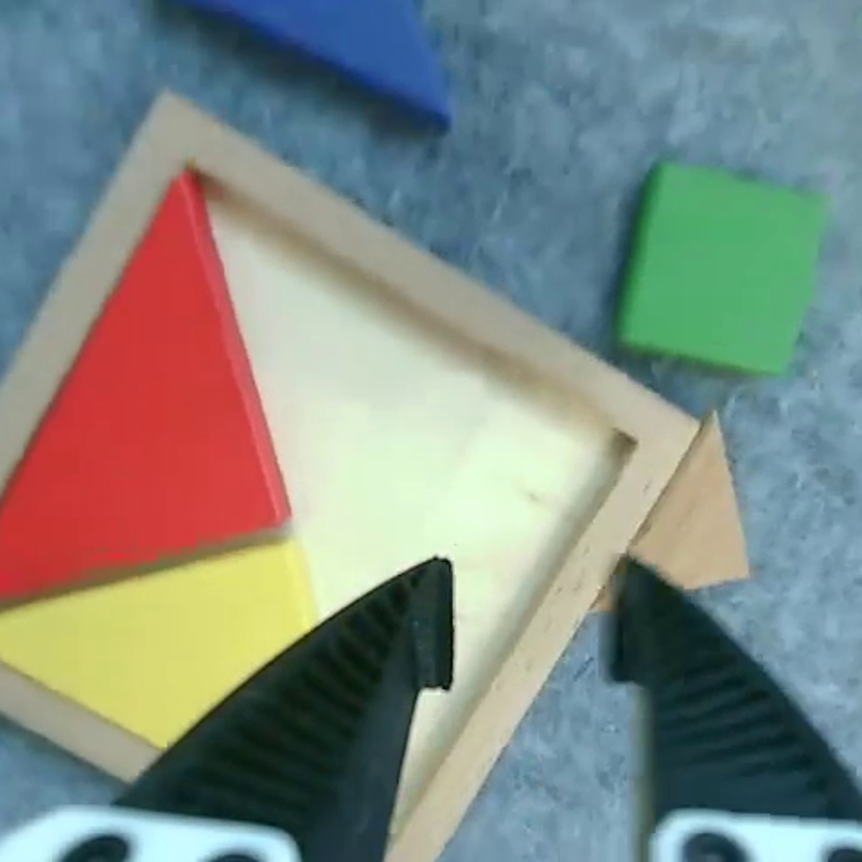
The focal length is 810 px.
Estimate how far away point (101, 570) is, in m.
0.157
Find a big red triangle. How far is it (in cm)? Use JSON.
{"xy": [146, 466], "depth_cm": 15.5}
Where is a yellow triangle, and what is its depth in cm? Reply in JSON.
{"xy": [146, 650], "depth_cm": 15.9}
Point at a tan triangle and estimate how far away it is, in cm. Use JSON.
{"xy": [692, 539], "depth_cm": 16.5}
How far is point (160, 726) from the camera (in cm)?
16.1
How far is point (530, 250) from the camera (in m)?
0.164
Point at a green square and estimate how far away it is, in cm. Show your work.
Location: (721, 270)
Endpoints: (703, 362), (740, 179)
Size in pixels = √((740 - 703)² + (362 - 179)²) = 187 px
Physical size ≈ 3.5 cm
Depth = focal length × physical size / size in pixels = 810 × 3.5 / 187 = 15.2 cm
